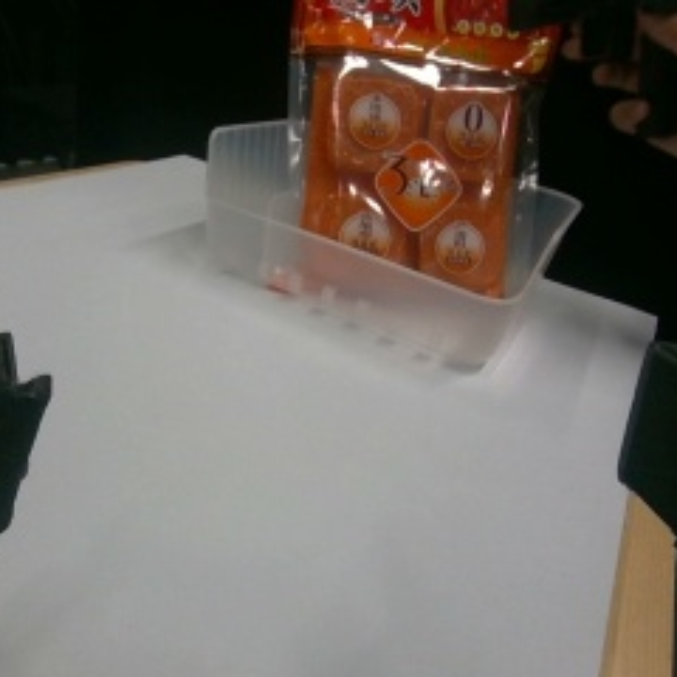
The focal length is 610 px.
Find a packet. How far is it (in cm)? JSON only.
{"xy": [416, 77], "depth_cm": 40.0}
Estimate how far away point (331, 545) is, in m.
0.239
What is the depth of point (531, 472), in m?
0.300
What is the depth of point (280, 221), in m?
0.429
